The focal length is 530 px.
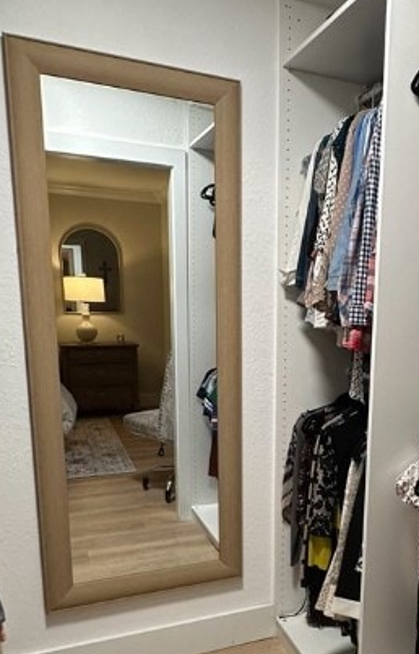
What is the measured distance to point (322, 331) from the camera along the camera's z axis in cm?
209

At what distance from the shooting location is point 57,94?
188cm

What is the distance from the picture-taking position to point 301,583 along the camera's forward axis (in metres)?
2.00

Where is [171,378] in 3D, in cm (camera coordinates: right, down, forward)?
(-14, 22, 209)

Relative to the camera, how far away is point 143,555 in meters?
1.97

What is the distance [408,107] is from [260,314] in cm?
87

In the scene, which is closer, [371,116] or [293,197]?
[371,116]

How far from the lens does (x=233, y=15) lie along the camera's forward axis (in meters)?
2.01

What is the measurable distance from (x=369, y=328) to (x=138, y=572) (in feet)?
4.08

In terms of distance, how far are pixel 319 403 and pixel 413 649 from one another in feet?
3.16

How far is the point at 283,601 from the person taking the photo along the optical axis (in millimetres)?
2032

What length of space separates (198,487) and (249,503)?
216 mm

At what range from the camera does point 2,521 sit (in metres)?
1.81

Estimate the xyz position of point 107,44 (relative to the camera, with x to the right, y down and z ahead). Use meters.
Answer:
(-0.30, -0.86, 1.90)

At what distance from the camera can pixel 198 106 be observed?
200 cm

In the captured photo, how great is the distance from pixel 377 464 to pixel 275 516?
803mm

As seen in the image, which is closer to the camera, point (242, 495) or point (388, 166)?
point (388, 166)

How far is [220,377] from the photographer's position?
2.00 meters

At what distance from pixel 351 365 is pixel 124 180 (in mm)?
1077

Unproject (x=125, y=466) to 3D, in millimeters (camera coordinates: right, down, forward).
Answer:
(-318, 552, 2052)

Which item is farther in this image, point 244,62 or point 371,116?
point 244,62
